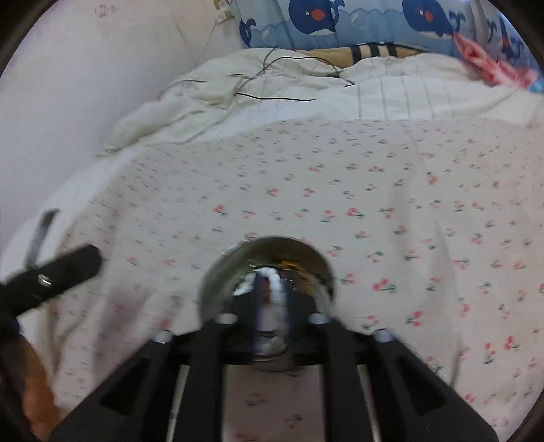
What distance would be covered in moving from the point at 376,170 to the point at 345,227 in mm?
94

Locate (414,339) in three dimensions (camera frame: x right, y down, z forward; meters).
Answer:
(0.098, 0.077, 0.105)

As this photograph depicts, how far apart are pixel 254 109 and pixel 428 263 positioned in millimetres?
560

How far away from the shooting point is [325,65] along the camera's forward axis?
1.869 feet

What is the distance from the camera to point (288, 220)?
9.01 inches

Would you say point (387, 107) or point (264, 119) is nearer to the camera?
point (387, 107)

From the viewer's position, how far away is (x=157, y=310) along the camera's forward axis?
19.1 cm

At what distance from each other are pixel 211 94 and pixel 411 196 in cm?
65.5

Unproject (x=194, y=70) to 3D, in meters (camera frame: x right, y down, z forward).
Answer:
(-0.298, -0.593, 0.585)

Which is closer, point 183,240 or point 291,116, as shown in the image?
point 183,240

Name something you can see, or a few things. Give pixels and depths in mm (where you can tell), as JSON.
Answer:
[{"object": "tin", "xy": [217, 282], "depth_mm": 158}, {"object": "white bead necklace", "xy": [277, 289]}]

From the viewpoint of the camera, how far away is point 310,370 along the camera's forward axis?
0.408 ft

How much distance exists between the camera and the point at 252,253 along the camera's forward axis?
0.171 metres

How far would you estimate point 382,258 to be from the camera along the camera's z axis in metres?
0.164

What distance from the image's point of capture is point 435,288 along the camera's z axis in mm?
121

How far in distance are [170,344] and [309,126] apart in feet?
1.276

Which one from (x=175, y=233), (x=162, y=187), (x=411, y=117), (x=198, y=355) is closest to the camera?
(x=198, y=355)

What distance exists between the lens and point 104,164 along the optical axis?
398 mm
